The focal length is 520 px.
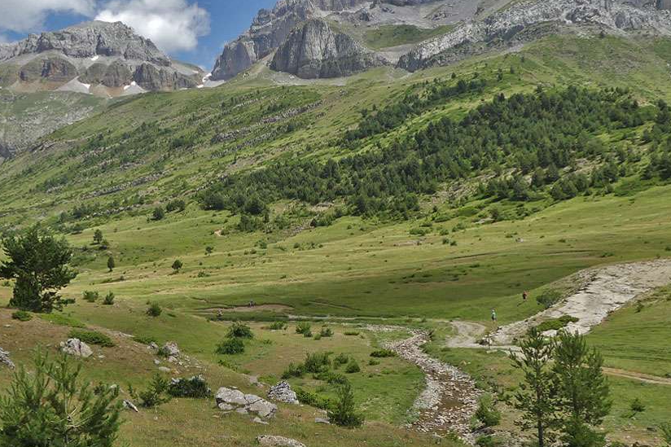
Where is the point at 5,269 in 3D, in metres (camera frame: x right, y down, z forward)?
(-33.83, 4.73, 49.81)

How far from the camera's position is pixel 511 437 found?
37.1 meters

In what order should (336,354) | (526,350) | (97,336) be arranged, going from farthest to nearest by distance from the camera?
(336,354) → (97,336) → (526,350)

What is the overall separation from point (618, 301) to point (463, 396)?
34.1m

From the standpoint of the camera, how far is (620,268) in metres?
80.9

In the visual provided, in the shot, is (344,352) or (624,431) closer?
(624,431)

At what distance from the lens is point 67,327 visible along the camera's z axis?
139ft

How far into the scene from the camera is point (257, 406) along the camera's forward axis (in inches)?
1388

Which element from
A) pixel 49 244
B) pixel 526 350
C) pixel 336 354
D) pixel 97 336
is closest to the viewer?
pixel 526 350

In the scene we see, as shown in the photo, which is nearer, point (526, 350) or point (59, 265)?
point (526, 350)

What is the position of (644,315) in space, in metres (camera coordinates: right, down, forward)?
(35.09, 10.48, 63.82)

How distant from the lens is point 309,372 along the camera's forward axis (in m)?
52.7

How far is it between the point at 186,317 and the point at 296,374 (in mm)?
18512

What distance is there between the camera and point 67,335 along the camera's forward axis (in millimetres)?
40247

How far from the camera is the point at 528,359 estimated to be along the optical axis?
115ft

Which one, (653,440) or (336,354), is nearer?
(653,440)

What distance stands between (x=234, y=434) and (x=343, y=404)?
8.53 meters

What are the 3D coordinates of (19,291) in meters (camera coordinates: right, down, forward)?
(-32.84, 7.08, 50.82)

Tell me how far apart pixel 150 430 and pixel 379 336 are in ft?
163

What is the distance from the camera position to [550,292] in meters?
77.1

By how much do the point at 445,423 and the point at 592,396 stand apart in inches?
468

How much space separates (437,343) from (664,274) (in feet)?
109

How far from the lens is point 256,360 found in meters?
56.4
